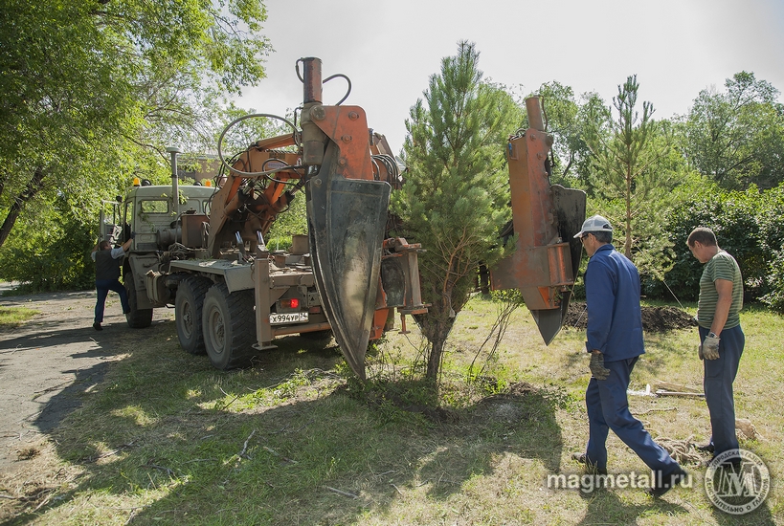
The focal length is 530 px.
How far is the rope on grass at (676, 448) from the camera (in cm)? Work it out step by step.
Edges: (655, 438), (703, 459)
Real size ≈ 39.6 cm
Apparent size = √((703 − 655)² + (459 − 438)²) = 52 px
Distance = focal length × real size ÷ apparent size = 530 × 39.6 ÷ 52 = 403.6 cm
